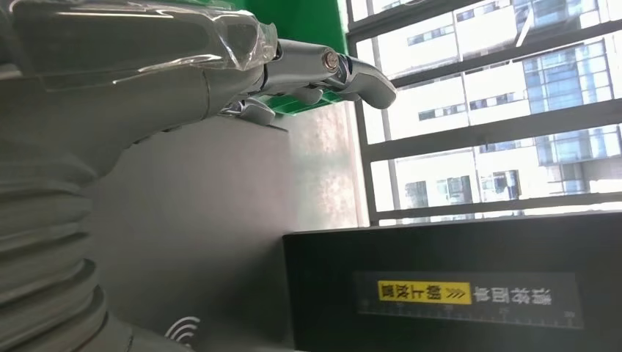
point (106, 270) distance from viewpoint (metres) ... 0.20
